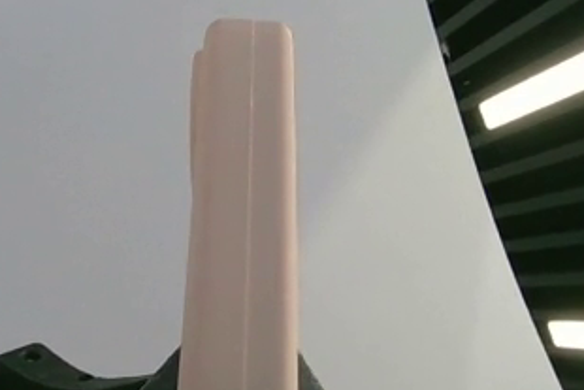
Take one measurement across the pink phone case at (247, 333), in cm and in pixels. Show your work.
Actual span ~ 1.4 cm
Opposite edges: (184, 331), (296, 336)
Apparent span = sqrt((296 - 184)**2 + (336 - 331)**2) = 112 px
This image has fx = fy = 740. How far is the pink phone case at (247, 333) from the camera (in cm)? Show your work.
Depth = focal length * actual span / apparent span = 740 * 1.4 / 112 = 9.2 cm
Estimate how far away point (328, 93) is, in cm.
93.6
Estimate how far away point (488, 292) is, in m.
0.985
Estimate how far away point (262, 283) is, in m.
0.092
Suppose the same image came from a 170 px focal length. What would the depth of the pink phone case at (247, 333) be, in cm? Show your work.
Depth = focal length * actual span / apparent span = 170 * 1.4 / 112 = 2.1 cm
